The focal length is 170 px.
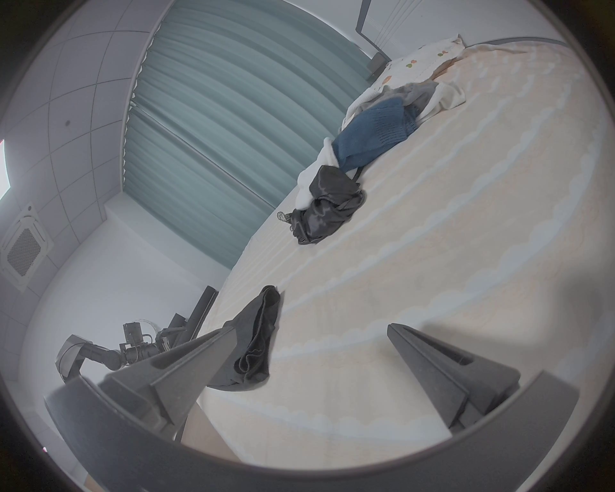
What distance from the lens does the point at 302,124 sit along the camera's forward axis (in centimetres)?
125.9

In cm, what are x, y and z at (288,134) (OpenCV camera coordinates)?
(-17.2, -102.0, 133.2)

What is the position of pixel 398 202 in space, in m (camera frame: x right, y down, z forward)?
(0.118, -0.057, 0.193)

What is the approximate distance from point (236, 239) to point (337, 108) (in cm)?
202.2

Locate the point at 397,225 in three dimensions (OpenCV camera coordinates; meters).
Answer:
(0.103, -0.024, 0.175)

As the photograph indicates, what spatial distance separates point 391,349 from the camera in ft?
0.34

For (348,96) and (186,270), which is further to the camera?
(186,270)

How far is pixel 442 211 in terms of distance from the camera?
0.13 meters

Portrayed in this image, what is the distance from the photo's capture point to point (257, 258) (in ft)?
2.47

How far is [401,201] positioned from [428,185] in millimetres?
40

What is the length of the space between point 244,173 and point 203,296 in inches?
78.17

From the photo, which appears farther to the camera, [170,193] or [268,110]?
[170,193]

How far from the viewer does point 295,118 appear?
1.23 m

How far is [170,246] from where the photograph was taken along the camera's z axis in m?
2.23

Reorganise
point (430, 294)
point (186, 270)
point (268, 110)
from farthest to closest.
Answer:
point (186, 270) > point (268, 110) > point (430, 294)

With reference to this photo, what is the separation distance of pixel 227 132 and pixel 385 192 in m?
1.77

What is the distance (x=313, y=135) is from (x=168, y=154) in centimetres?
176.8

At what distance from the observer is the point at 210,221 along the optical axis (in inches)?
83.92

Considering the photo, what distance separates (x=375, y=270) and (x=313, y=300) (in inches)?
3.91

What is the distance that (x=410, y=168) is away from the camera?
20.9 centimetres

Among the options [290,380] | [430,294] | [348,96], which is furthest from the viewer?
[348,96]

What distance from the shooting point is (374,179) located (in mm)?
284

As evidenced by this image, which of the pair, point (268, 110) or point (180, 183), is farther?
point (180, 183)
